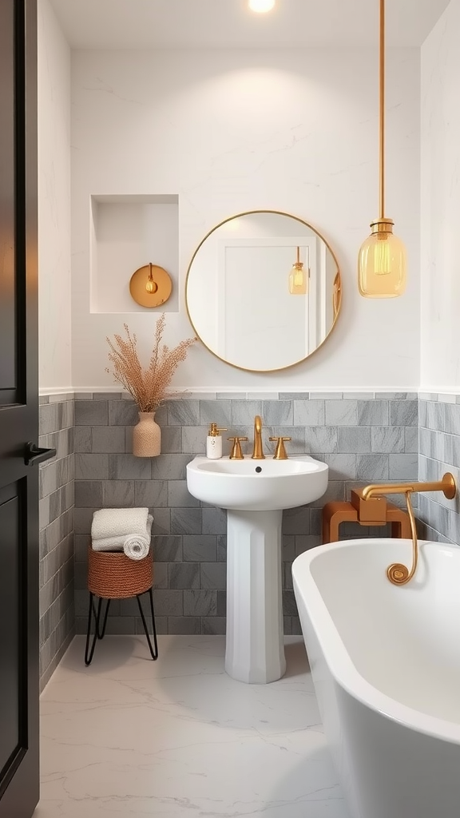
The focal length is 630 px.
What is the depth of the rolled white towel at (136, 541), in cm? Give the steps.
Opposite edges: (153, 518), (124, 553)
True size ≈ 18.9 cm
Size in pixels = √((153 - 124)² + (553 - 518)²) = 45 px
Depth = focal length · true size / size in pixels = 630 · 18.9 / 45 = 264.6 cm
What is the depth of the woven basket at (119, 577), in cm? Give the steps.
Opposite edges: (87, 574), (152, 574)
True size ≈ 27.7 cm
Size in pixels = 152 - 87 = 65 px
Depth = focal length · true size / size in pixels = 630 · 27.7 / 65 = 268.5 cm
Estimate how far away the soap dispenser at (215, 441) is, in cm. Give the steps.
Opposite edges: (216, 423), (210, 459)
True size ≈ 16.6 cm
Size in pixels = √((216 - 210)² + (459 - 423)²) = 36 px
Depth = focal length · true size / size in pixels = 630 · 16.6 / 36 = 290.5 cm
